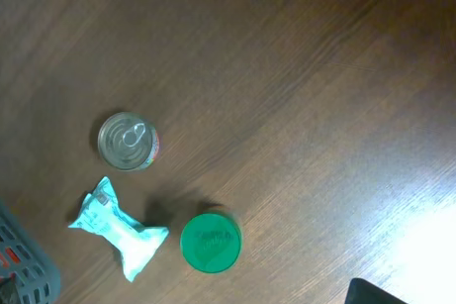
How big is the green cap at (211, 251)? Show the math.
True size ~ 6.4 cm
Endpoints: (211, 213), (211, 272)
Size in the image = 272 - 213 = 59 px
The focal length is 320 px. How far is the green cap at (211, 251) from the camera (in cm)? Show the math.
Distance from the camera = focal length * true size / size in the image = 320 * 6.4 / 59 = 34.7 cm
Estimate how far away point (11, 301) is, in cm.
9.1
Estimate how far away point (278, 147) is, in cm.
41.1
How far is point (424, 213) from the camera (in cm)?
37.9
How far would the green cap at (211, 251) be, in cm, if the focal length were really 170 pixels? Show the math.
Distance from the camera = focal length * true size / size in the image = 170 * 6.4 / 59 = 18.4 cm
